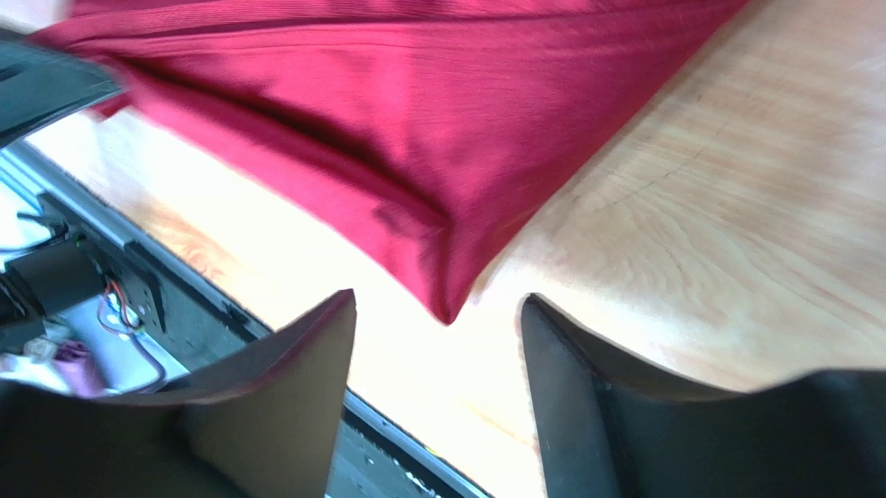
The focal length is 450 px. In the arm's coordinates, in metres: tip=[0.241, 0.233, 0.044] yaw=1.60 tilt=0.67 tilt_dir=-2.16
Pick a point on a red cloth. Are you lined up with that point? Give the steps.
Red cloth: pixel (417, 113)
Going straight down, the gripper lands at: (484, 255)
Gap right in the image ≈ -0.031 m
Gap up in the image ≈ 0.051 m
Image right, in the arm's axes = (cos(yaw), sin(yaw)) = (cos(1.60), sin(1.60)) = (-0.029, 1.000)
Image up, in the arm's axes = (-sin(yaw), cos(yaw)) = (-1.000, -0.029)
Move = gap right · image right + gap up · image up = -0.031 · (-0.029, 1.000) + 0.051 · (-1.000, -0.029) = (-0.050, -0.032) m
New position = tip + move = (0.241, 0.233) + (-0.050, -0.032) = (0.191, 0.201) m
Length of the move = √((-0.050)² + (-0.032)²) = 0.059 m
Lined up (within 0.02 m)? 0.059 ≥ 0.02, so no
